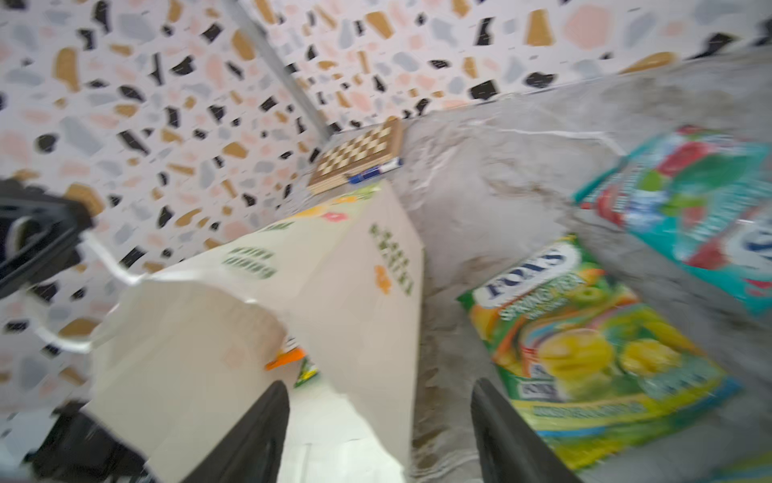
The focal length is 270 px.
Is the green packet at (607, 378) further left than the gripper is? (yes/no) No
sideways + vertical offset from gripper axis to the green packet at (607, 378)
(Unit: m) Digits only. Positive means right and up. 0.169, -0.087
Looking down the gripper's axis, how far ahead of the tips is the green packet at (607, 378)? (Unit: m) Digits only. 0.071
